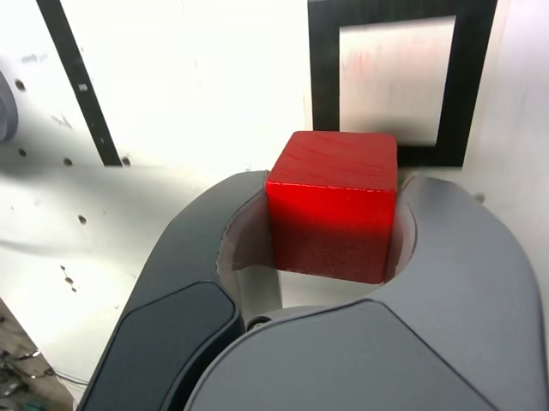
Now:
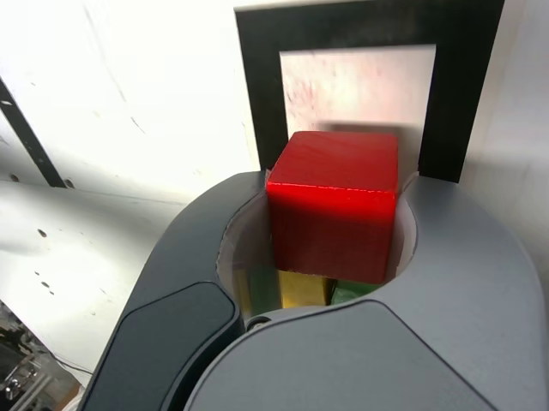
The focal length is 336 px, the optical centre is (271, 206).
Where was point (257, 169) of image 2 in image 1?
[310, 128]
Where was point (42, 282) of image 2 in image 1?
[66, 278]
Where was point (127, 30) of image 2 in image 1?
[214, 16]
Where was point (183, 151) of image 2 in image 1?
[245, 118]
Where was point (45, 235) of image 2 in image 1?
[84, 222]
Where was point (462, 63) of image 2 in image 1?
[474, 29]
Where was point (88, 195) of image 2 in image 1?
[143, 171]
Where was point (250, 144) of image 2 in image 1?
[306, 106]
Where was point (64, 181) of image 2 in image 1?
[121, 158]
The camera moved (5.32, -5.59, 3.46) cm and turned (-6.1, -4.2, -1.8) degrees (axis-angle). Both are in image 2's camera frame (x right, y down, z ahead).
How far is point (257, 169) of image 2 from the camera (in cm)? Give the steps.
In image 1: (310, 128)
Lens distortion: small
With the camera's turn undone = (310, 128) rotated by (6.1, 4.2, 1.8) degrees = (340, 90)
Shift in x = 340 − 257 = 83 px
Pixels from centre = 340 − 271 = 69 px
Depth = (focal length × move right − pixels from centre × move ahead) / shift = (336 × 5.32 − 69 × 3.46) / 83 = (1787.52 − 238.74) / 83 = 1548.78 / 83 = 18.7 cm
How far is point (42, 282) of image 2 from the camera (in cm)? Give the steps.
In image 1: (66, 278)
Lens distortion: small
With the camera's turn undone = (66, 278) rotated by (6.1, 4.2, 1.8) degrees = (100, 233)
Shift in x = 100 − 42 = 58 px
Pixels from centre = 100 − 271 = -171 px
Depth = (focal length × move right − pixels from centre × move ahead) / shift = (336 × 5.32 − (-171) × 3.46) / 58 = (1787.52 − (-591.66)) / 58 = 2379.18 / 58 = 41.0 cm
